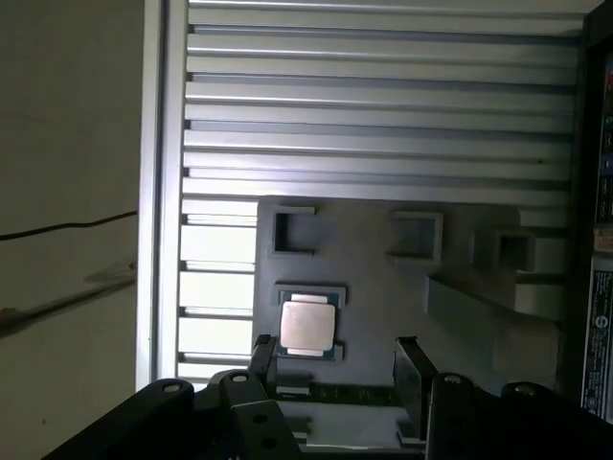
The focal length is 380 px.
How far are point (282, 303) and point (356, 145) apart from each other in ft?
0.470

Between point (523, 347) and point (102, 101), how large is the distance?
50.26 inches

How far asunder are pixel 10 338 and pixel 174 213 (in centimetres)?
121.9

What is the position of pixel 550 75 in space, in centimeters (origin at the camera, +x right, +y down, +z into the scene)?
(20.1, -13.2, 30.9)

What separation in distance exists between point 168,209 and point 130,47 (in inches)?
41.30

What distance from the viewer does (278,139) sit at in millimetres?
316

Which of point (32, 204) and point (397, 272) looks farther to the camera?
point (32, 204)

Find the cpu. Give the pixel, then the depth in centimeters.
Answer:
(308, 326), 29.8 centimeters

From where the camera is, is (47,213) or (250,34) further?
(47,213)

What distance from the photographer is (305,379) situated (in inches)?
12.13

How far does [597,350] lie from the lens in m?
0.296

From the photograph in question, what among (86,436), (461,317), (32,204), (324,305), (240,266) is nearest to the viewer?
(86,436)

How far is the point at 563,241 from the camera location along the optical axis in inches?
12.39

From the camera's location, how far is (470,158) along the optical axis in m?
0.314

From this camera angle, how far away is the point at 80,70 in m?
1.126

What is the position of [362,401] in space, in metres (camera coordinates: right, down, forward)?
(0.044, 0.131, 0.298)

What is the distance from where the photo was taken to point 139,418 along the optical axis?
0.087 meters

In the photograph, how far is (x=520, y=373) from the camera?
0.574ft
